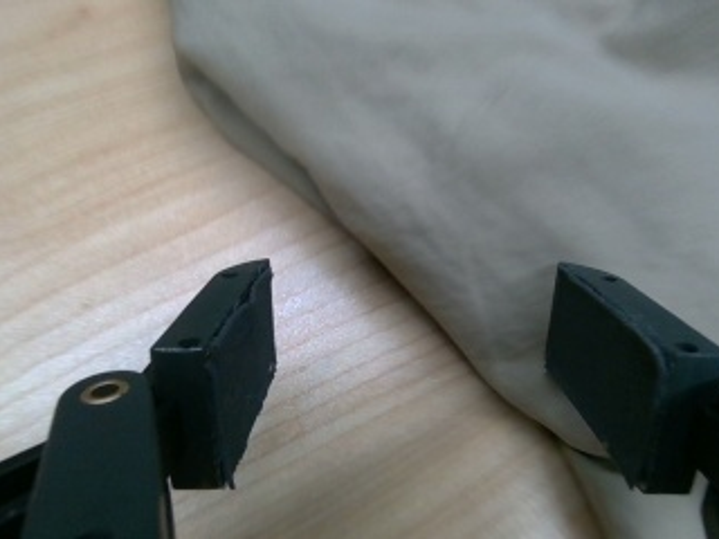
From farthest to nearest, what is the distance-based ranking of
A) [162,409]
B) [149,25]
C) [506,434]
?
[149,25]
[506,434]
[162,409]

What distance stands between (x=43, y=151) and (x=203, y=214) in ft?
0.175

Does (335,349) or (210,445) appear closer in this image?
(210,445)

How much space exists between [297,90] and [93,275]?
7.4 centimetres

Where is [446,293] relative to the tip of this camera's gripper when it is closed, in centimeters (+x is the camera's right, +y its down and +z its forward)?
(1.1, -0.2, 0.9)

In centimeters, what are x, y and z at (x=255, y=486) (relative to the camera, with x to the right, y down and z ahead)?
(-2.3, 4.8, 10.8)

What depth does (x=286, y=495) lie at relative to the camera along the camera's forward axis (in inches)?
4.24

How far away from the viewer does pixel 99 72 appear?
0.531 feet

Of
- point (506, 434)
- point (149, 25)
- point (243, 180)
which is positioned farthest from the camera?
point (149, 25)

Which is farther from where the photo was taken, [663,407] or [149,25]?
[149,25]

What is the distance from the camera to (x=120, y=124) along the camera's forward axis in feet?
0.500

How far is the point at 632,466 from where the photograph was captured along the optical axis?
0.072 metres

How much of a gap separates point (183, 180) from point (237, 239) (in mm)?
26

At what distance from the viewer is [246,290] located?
83mm

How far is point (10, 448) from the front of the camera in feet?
0.353

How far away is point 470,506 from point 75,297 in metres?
0.109

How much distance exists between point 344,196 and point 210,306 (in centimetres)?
6.3

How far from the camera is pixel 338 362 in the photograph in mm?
123

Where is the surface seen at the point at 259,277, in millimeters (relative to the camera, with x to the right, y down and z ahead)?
(-18, 1, 89)

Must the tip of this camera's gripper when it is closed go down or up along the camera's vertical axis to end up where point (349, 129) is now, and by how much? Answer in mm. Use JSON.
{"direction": "up", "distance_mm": 44}

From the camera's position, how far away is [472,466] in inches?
4.47

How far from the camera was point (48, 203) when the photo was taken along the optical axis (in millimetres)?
137

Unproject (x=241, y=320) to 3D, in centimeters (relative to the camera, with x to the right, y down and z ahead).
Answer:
(-1.9, 0.8, 7.9)

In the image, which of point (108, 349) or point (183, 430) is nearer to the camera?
point (183, 430)

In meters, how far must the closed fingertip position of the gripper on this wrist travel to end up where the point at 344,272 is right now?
0.027

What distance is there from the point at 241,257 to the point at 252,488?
5.9 cm

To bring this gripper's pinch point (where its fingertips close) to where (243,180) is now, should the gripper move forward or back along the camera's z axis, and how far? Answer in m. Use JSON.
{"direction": "forward", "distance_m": 0.033}
